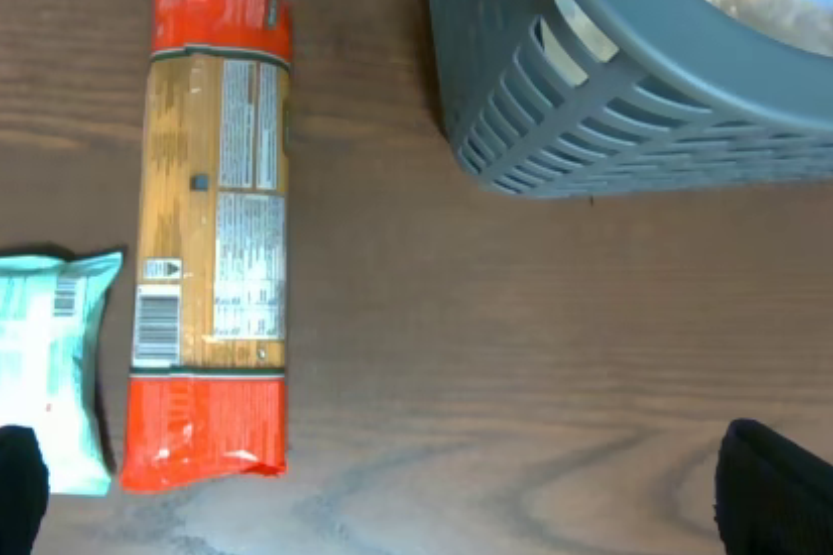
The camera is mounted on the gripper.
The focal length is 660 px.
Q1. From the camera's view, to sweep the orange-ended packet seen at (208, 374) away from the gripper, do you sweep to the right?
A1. no

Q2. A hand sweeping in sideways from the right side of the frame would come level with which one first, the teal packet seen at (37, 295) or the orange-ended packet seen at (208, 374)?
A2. the orange-ended packet

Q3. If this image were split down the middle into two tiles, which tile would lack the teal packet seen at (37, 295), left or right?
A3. right

